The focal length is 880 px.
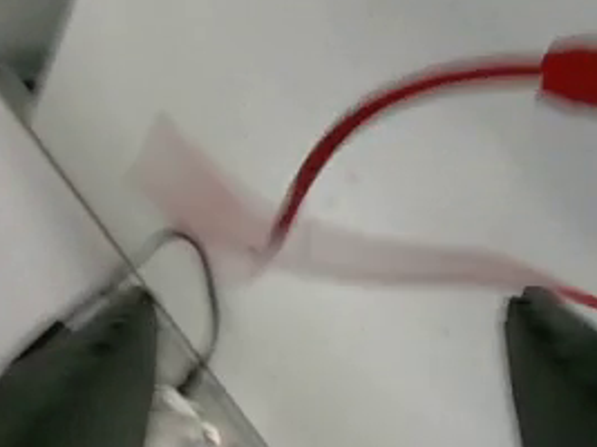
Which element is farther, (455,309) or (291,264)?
(291,264)

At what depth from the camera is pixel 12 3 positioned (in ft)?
2.35

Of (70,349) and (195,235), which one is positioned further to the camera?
(195,235)

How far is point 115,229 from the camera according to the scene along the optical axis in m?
0.59

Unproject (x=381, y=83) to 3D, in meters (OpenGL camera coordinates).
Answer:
(0.042, 0.070, -0.436)

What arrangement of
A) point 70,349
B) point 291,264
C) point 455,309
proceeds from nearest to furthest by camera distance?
point 70,349, point 455,309, point 291,264

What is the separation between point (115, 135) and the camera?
1.919 ft

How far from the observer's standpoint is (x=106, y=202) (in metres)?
0.60

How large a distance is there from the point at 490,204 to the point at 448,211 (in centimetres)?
2.4

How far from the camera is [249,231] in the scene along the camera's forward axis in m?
0.51

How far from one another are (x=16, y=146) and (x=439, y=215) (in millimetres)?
360

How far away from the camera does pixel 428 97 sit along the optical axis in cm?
41.8

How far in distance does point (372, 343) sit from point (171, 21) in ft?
0.76

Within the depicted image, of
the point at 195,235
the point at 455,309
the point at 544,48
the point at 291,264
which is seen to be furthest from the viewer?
the point at 195,235

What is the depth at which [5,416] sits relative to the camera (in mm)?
92

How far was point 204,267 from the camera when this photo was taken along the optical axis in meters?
0.54

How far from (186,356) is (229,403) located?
41 mm

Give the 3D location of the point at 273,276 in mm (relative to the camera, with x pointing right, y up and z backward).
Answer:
(-13, -30, -503)

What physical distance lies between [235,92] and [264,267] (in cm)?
10.1

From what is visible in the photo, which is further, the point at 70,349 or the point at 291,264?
the point at 291,264

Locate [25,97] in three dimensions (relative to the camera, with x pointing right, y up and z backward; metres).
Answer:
(-0.206, 0.096, -0.672)

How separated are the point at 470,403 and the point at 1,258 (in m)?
0.41

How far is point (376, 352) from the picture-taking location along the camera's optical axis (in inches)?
18.15
